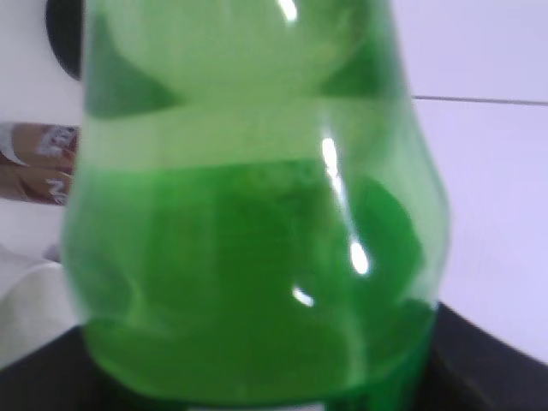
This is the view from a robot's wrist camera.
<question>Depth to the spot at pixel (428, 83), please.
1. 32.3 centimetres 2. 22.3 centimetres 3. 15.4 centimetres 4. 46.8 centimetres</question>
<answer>4</answer>
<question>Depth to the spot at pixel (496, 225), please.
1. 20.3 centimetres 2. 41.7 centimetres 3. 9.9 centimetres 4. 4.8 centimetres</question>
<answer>2</answer>
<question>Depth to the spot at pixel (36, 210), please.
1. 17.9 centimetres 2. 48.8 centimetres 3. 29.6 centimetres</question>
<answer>3</answer>
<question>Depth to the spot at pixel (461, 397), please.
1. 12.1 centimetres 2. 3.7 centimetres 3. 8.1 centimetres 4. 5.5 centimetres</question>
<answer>4</answer>
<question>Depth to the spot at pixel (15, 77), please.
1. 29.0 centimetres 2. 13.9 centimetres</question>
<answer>1</answer>
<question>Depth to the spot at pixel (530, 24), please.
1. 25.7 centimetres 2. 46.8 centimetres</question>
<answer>2</answer>
